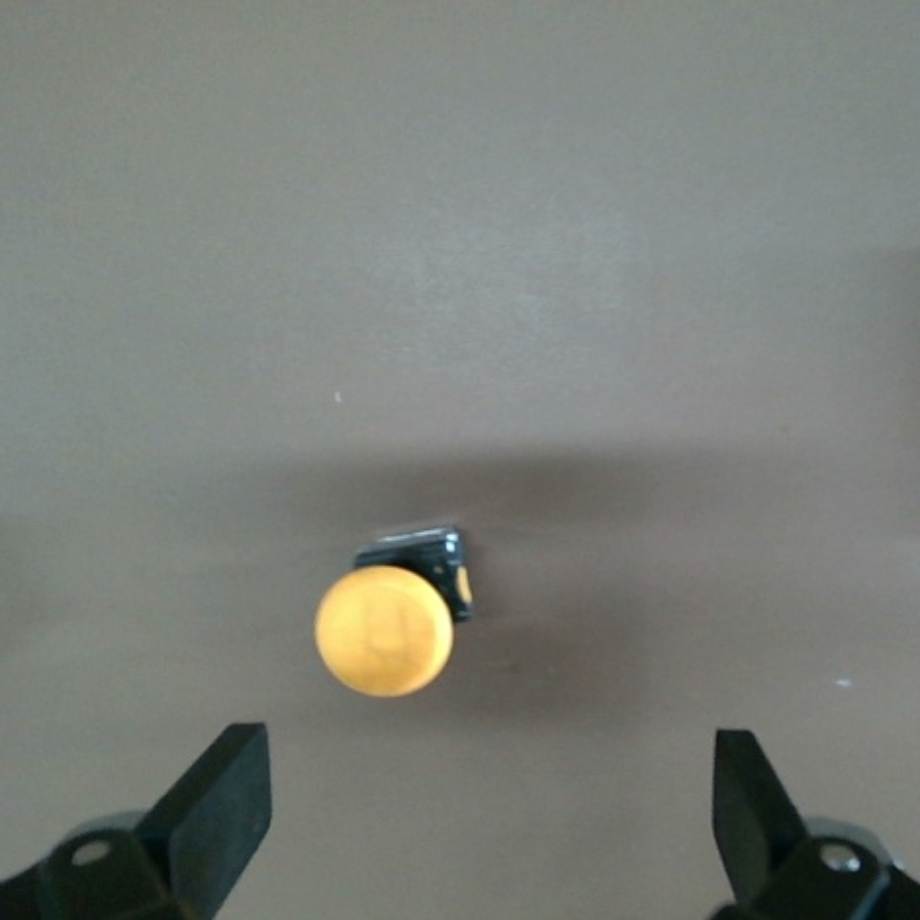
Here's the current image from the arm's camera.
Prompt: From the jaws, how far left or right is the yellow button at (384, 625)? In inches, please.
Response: Left: 1.4 inches

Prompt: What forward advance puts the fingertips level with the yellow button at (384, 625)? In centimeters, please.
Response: Roughly 5.5 centimeters

